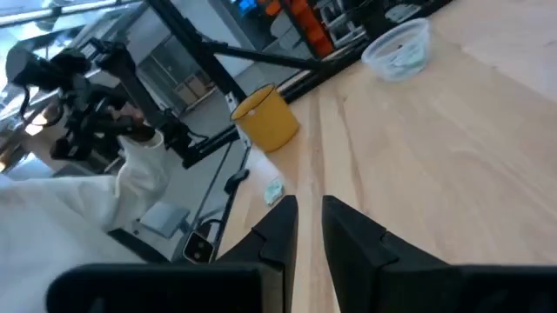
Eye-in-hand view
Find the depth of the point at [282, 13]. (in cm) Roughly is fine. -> approx. 263 cm
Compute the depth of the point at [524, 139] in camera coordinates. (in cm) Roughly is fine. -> approx. 24 cm
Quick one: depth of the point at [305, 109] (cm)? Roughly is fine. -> approx. 61 cm
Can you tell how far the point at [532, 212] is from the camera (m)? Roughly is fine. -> approx. 0.20 m
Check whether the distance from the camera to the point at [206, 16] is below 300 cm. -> no
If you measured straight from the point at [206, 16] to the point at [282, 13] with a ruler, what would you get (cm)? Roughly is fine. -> approx. 306 cm
